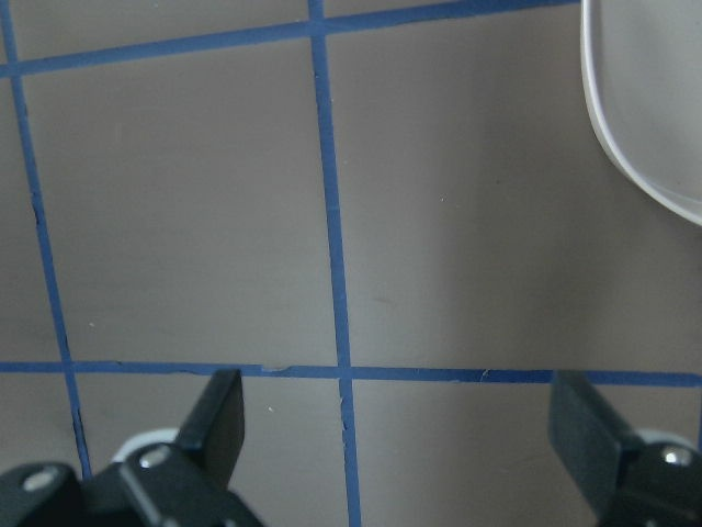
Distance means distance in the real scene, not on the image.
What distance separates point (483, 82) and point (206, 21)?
18.9 centimetres

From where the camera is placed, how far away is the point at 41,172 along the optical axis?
0.389 m

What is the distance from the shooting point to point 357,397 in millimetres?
365

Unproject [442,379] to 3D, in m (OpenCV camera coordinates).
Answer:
(0.060, 0.081, 0.349)

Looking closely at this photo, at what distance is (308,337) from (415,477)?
126 millimetres

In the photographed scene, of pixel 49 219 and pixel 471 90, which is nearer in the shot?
pixel 471 90

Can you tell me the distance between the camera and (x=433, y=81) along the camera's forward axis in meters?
0.321

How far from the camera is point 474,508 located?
1.171 ft

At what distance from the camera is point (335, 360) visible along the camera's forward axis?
0.363m

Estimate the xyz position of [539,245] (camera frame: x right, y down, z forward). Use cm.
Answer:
(11.8, -1.1, 32.6)

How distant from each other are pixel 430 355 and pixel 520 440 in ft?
0.274

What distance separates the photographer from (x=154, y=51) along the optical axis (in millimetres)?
354

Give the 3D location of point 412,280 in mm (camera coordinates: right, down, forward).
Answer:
(39, 12, 344)

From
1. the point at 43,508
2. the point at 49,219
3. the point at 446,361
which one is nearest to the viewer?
the point at 43,508

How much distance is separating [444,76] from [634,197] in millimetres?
139

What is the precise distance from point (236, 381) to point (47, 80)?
353 millimetres

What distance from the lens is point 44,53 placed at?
14.63 inches

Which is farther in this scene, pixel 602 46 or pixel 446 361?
pixel 446 361

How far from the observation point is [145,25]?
1.160ft

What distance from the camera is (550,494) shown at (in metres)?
0.345

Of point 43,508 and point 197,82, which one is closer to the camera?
point 43,508

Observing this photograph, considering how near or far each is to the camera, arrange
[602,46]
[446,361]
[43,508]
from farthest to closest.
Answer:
[446,361], [602,46], [43,508]

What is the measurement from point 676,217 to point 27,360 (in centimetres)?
49.4
